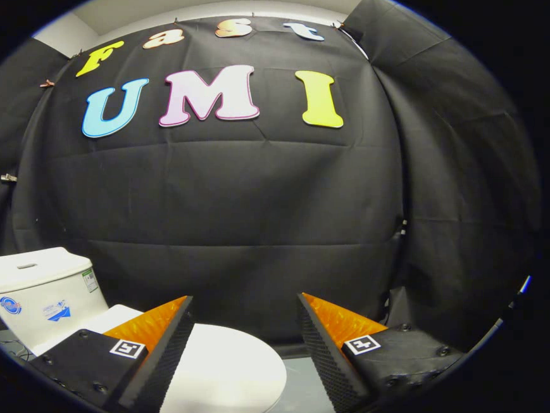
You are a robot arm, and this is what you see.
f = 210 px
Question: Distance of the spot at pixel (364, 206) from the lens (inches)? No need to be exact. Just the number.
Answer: 28

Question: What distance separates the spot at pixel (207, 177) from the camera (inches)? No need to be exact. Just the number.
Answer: 25

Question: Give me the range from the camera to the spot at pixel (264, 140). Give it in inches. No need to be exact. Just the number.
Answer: 26

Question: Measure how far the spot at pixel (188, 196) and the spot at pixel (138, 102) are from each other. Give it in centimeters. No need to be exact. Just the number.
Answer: 51

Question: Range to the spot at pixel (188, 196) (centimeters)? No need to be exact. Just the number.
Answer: 63

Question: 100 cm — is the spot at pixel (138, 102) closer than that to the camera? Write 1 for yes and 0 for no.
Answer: 1

